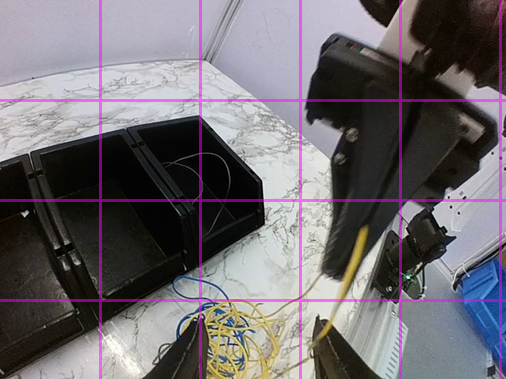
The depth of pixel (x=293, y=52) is 25.8 in.
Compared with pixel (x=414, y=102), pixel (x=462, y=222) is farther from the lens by 10.5 in.
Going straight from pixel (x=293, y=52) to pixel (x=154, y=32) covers 14.7 in.
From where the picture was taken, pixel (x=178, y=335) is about 9.5 in away.
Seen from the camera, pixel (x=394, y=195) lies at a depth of 3.5 in.
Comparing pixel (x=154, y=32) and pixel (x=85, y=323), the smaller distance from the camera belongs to pixel (x=85, y=323).
